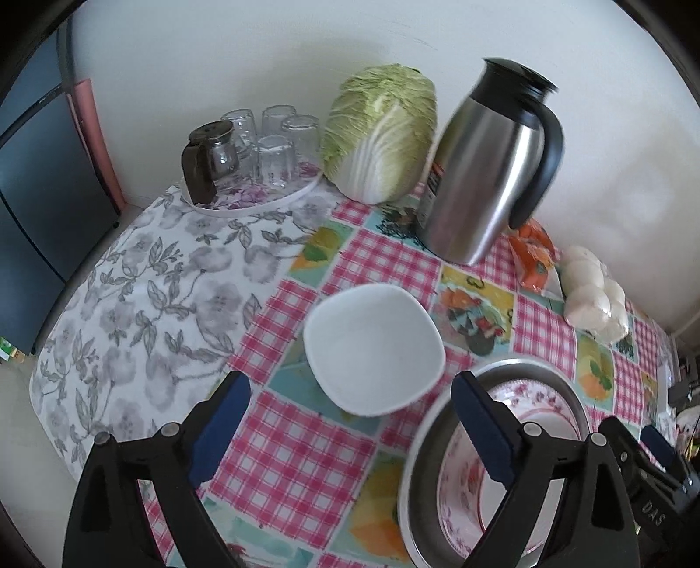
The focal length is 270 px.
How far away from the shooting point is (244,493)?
186mm

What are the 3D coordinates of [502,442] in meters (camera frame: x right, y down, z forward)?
(0.047, 0.044, 0.064)

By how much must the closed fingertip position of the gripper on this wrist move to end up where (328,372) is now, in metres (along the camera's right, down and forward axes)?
(-0.020, 0.035, 0.124)

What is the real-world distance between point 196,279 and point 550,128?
1.365 feet

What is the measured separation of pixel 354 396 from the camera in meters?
0.24

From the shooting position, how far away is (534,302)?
1.059ft

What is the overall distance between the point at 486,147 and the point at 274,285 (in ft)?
0.94

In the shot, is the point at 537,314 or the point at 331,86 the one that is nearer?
the point at 537,314

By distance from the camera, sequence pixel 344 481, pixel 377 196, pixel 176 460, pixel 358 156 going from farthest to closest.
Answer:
pixel 377 196 → pixel 358 156 → pixel 344 481 → pixel 176 460

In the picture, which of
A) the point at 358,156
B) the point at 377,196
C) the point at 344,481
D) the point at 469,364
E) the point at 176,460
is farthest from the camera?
the point at 377,196

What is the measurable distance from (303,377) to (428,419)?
5.05 inches

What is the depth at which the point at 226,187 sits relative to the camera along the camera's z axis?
382 mm

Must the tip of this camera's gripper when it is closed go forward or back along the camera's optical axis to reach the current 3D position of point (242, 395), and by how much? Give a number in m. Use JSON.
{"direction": "back", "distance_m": 0.033}

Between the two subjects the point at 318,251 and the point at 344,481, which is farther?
the point at 318,251

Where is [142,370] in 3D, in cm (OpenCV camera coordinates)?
(-23.6, 8.0, 23.3)

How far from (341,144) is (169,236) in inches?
11.34

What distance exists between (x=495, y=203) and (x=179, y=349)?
39.6 cm

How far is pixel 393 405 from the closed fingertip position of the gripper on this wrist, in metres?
0.08

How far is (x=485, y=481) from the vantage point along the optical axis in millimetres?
182

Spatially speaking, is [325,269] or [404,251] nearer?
[325,269]

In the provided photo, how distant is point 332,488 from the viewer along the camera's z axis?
0.655 ft

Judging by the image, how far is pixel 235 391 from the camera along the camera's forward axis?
92 mm

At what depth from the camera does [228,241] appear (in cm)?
33.8

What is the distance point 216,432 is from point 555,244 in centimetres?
61.7

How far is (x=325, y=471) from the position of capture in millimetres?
208

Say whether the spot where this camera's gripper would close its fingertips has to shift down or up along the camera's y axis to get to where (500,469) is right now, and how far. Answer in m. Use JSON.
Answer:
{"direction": "down", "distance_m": 0.018}

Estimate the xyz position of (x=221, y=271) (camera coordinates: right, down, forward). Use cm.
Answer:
(-16.1, -3.7, 31.1)
